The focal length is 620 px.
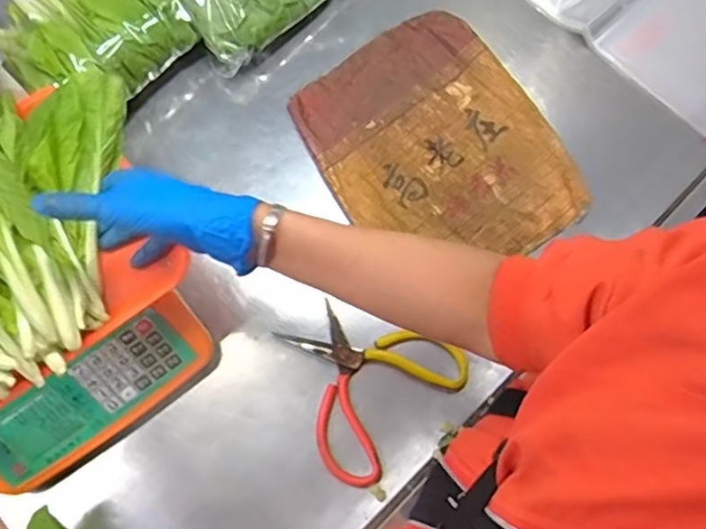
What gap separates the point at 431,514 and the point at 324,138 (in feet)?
1.286

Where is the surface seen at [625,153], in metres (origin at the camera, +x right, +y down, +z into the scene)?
(0.290, -0.118, 0.669)

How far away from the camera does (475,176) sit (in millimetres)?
667

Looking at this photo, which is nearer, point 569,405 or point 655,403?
point 655,403

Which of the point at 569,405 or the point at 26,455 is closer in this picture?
the point at 569,405

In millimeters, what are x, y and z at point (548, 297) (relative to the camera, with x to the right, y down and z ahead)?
(110, 19, 355)

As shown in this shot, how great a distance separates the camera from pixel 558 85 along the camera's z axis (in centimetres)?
70.5

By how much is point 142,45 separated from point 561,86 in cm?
46.1

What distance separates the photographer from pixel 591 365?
311mm

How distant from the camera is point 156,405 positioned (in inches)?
23.40

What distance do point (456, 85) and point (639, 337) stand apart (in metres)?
0.471

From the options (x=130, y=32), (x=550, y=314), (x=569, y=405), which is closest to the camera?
(x=569, y=405)

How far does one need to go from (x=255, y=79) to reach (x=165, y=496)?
18.16 inches

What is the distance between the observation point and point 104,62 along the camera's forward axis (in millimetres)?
624

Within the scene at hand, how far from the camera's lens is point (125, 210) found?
1.406ft

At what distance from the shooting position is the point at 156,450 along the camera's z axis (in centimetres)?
60.1

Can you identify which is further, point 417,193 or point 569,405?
point 417,193

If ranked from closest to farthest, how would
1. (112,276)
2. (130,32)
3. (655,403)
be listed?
(655,403), (112,276), (130,32)

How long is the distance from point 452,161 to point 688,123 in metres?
0.265

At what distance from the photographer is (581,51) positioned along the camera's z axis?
71.4 cm

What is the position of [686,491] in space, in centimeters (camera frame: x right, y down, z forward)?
(12.4, 8.5, 23.7)

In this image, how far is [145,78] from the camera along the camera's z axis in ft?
2.171

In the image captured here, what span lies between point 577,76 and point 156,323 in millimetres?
529
